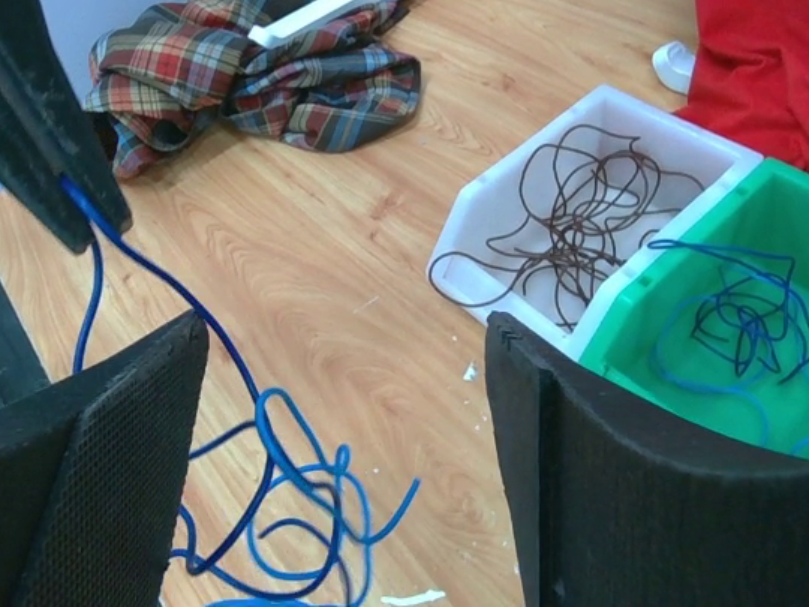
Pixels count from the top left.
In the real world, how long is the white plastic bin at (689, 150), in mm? about 186 millimetres
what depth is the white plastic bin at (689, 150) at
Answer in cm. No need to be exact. about 42 centimetres
